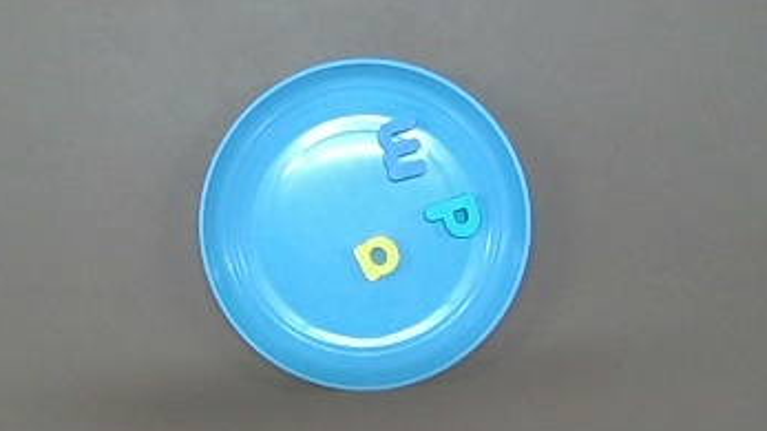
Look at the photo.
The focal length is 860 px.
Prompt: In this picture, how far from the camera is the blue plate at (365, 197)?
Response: 52.7 cm

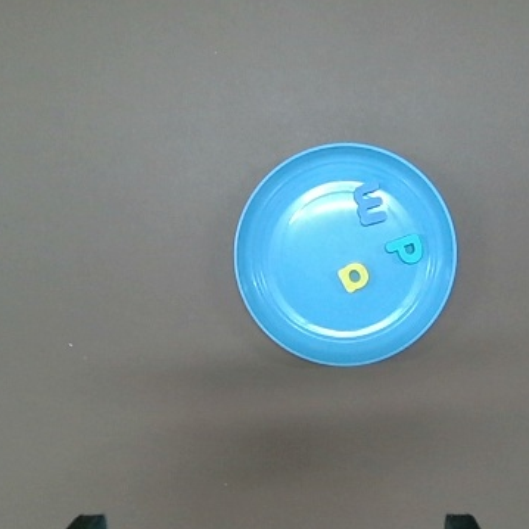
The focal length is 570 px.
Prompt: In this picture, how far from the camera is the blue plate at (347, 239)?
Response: 52.3 cm

